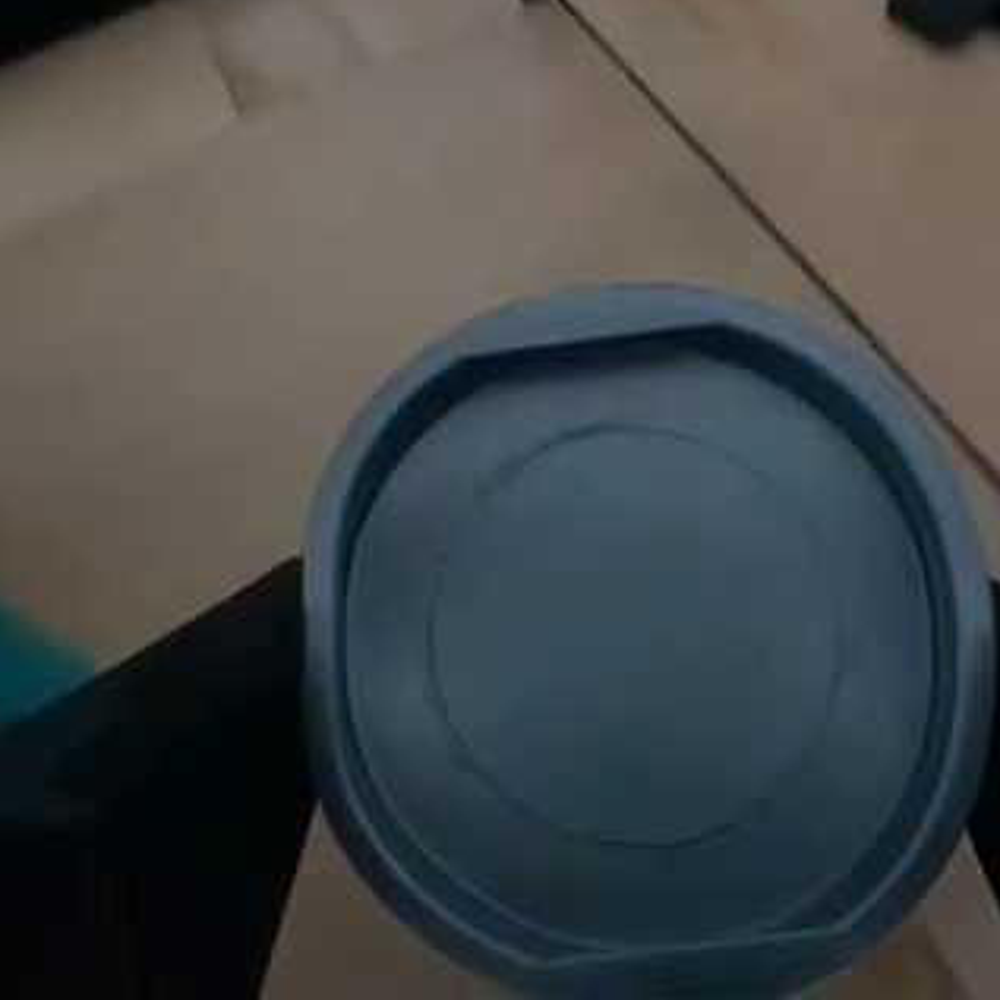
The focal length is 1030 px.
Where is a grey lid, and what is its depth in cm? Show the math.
Pixel: (651, 591)
Edges: (307, 640), (988, 640)
Apparent size = 988 - 307 = 681 px
True size ≈ 5.7 cm
Distance from the camera = focal length * true size / apparent size = 1030 * 5.7 / 681 = 8.6 cm
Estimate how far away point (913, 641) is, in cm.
8.6
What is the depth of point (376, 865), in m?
0.083
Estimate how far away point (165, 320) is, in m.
0.199
